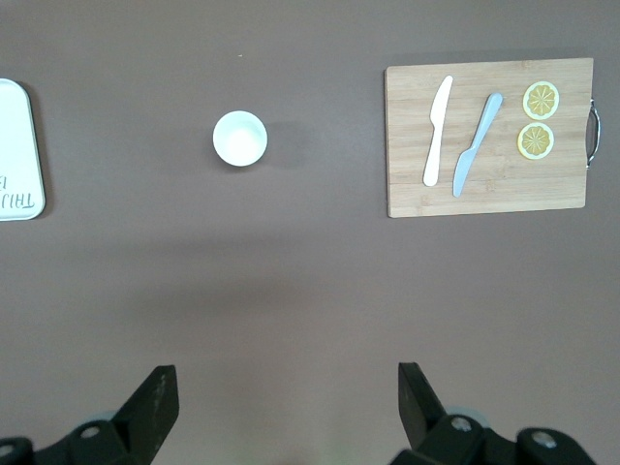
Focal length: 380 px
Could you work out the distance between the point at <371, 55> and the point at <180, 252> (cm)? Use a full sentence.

The point at <371, 55> and the point at <180, 252> are 44 centimetres apart.

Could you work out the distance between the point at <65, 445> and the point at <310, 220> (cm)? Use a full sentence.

The point at <65, 445> and the point at <310, 220> are 53 centimetres apart.

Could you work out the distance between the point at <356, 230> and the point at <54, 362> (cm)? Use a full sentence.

The point at <356, 230> and the point at <54, 362> are 58 centimetres apart.

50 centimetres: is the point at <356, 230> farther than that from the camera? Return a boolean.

True

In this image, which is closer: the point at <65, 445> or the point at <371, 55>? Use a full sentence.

Between the point at <65, 445> and the point at <371, 55>, the one that comes first in depth is the point at <65, 445>.

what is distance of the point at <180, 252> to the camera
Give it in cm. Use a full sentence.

The z-distance from the camera to the point at <180, 252> is 63 centimetres.

